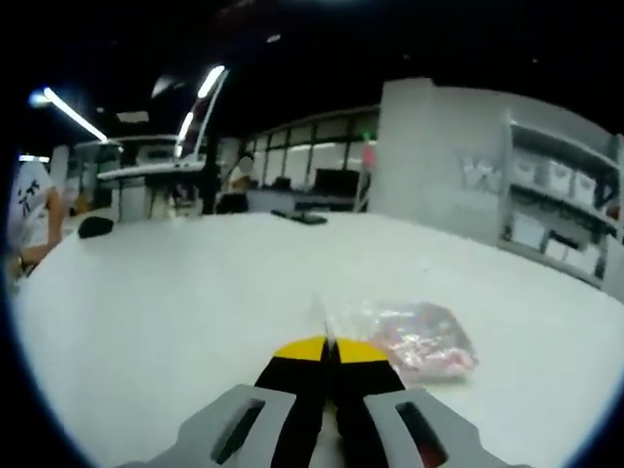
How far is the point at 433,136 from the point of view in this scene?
2.074 meters

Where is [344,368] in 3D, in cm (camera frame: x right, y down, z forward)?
(0.8, 5.0, 7.2)

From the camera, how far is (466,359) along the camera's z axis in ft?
0.322

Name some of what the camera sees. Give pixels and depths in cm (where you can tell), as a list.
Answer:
- person (24, 219)
- clear resealable bag (413, 335)
- white table (167, 292): 14.7 cm

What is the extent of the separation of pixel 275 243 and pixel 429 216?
7.831 feet

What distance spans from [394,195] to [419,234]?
79.94 inches

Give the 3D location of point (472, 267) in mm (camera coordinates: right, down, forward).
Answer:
(306, 51, 352)

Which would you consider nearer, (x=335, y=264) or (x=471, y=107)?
(x=335, y=264)

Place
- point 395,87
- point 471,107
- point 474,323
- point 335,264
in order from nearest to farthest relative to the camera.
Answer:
point 474,323, point 335,264, point 471,107, point 395,87

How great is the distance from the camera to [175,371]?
77mm

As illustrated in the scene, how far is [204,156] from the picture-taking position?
16.10 inches

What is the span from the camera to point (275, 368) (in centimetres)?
7.0

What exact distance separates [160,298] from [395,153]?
2.774 m

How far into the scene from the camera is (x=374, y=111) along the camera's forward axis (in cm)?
306.7

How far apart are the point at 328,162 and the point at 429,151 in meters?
2.146

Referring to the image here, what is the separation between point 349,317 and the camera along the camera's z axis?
167 mm

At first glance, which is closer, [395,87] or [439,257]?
[439,257]

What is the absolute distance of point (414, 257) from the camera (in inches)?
14.50
